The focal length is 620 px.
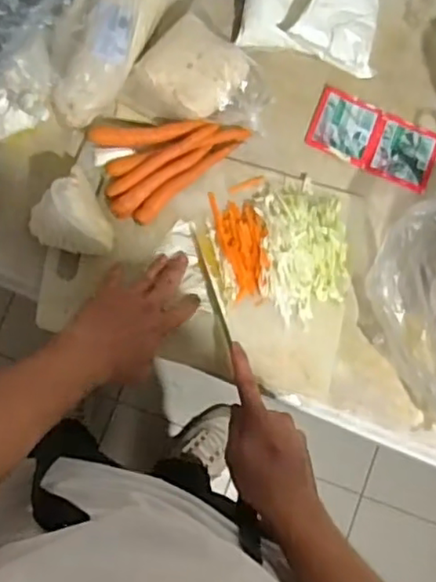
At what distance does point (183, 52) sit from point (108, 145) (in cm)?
13.0

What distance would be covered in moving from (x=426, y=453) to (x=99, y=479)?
374mm

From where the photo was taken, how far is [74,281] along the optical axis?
675mm

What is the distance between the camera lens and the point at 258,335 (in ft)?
2.291

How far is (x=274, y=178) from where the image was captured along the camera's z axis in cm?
71.5

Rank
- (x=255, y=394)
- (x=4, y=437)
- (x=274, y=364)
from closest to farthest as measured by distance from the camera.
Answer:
(x=4, y=437) → (x=255, y=394) → (x=274, y=364)

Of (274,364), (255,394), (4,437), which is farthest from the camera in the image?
(274,364)

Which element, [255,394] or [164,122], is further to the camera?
[164,122]

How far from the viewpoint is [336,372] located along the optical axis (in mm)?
727

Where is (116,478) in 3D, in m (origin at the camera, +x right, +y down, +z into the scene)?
(-0.091, 0.168, 0.563)

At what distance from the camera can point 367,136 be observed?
0.745 meters

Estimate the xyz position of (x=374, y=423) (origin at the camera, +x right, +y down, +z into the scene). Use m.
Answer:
(0.179, 0.151, 0.726)

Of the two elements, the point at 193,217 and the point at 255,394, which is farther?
the point at 193,217

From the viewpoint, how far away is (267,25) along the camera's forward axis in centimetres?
69.7

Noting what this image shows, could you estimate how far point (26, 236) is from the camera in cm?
69.1

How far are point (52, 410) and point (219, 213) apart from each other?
312 mm

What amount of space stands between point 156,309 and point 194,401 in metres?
0.793

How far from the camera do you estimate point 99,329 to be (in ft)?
1.832

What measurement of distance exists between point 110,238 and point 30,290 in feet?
0.361

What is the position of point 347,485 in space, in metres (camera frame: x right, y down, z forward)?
(0.286, 0.429, 1.403)

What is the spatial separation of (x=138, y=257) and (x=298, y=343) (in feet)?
0.664

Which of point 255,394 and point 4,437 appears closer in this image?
point 4,437

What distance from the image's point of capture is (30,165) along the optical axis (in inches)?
27.05
